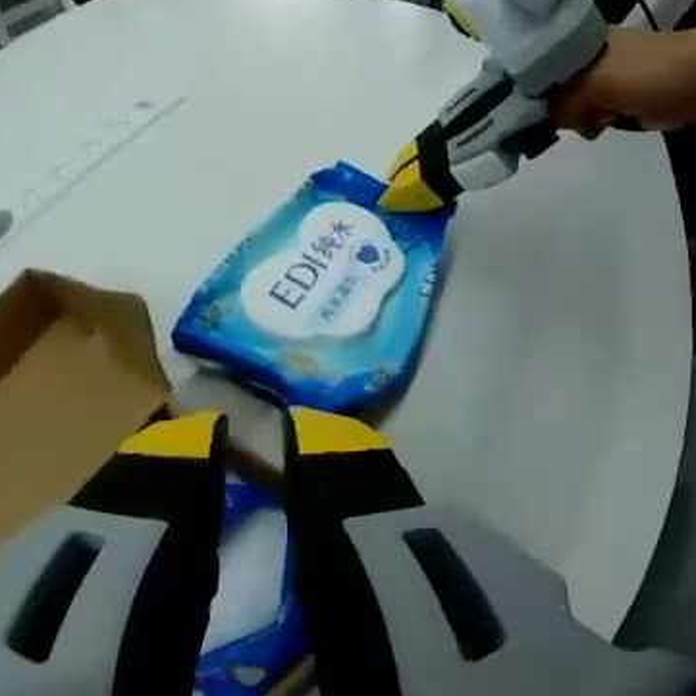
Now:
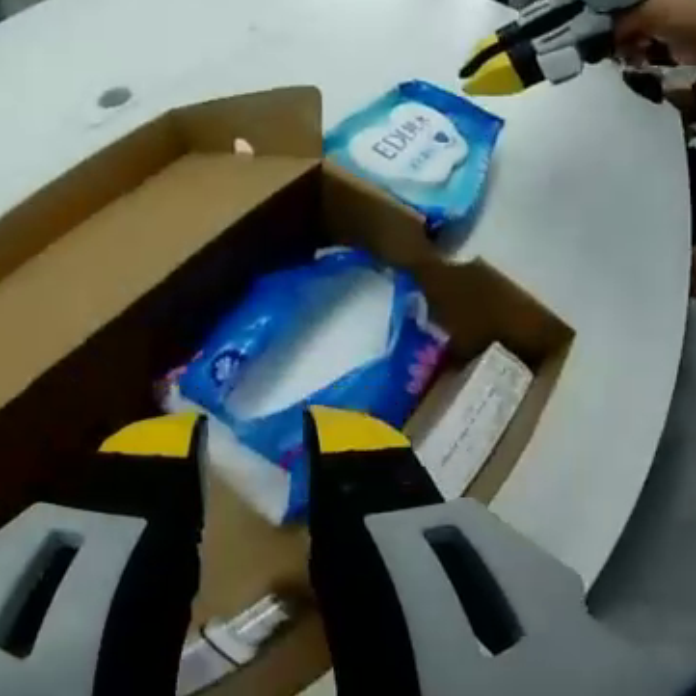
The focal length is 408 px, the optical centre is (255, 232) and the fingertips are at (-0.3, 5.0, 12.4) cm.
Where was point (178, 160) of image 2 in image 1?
[50, 329]
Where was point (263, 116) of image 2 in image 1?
[102, 317]
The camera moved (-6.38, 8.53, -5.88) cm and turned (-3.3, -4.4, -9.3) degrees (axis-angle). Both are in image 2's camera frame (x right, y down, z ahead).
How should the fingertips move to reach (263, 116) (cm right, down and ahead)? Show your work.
In image 1: (102, 317)
Lens distortion: small
Without the rotation = (102, 317) rotated by (3.3, 4.4, 9.3) degrees = (128, 269)
Disparity in y = 269 - 116 = 153 px
Pixels from centre = 269 - 232 = 37 px
Depth = (focal length * move down - pixels from centre * move ahead) / disparity = (408 * 8.53 - 37 * (-5.88)) / 153 = (3480.24 - (-217.56)) / 153 = 3697.8 / 153 = 24.2 cm
Right of the camera = (x - centre x) * depth / focal length = (263 - 255) * 24.2 / 408 = 0.5 cm
Down from the camera = (y - centre y) * depth / focal length = (116 - 232) * 24.2 / 408 = -6.9 cm
From the fingertips = (right, down, depth) - fingertips = (0.5, -6.9, 24.2) - (-0.3, 5.0, 12.4) = (0.8, -11.9, 11.8) cm
Between the fingers? no
